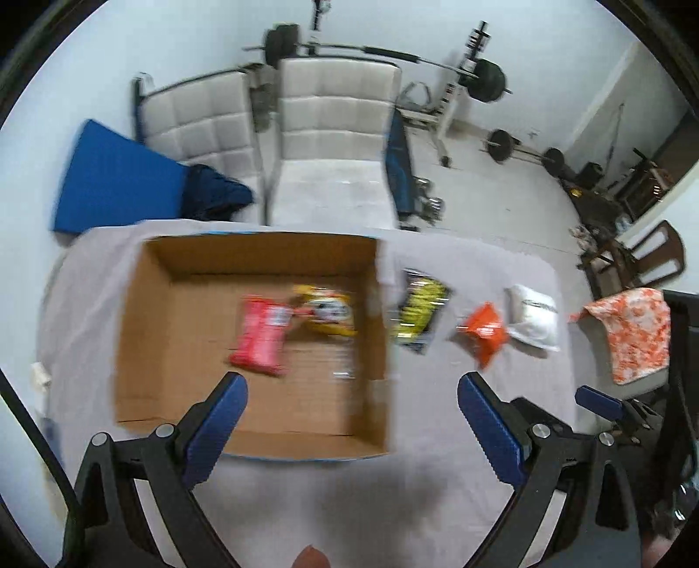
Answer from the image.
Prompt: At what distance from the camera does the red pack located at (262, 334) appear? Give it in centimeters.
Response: ~34.3 cm

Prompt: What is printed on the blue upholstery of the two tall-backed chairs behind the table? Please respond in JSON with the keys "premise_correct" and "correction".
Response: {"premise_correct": false, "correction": "The upholstery of the two tall-backed chairs is white, not blue, and no print is visible on it."}

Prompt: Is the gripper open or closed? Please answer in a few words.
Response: The gripper is open.

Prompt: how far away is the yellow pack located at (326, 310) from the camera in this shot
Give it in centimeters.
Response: ~35.9 cm

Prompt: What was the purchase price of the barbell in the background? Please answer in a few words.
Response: The photo cannot show that.

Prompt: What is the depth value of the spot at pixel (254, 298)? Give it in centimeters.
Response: ~38.0 cm

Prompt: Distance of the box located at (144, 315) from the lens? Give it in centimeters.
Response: ~29.5 cm

